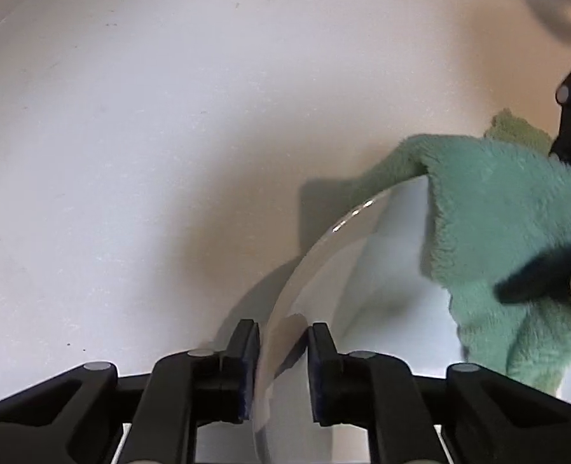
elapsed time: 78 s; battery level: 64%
> What's the depth of the white counter located at (109, 165) in this frame?
It's 0.261 m away.
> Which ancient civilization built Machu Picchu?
The Inca civilization built Machu Picchu.
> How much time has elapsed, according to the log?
78 seconds
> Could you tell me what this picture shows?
Black gripper fingers are at the rim of a white plate on a pale surface, with a green cloth lying over part of the plate.
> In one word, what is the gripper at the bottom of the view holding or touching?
Plate
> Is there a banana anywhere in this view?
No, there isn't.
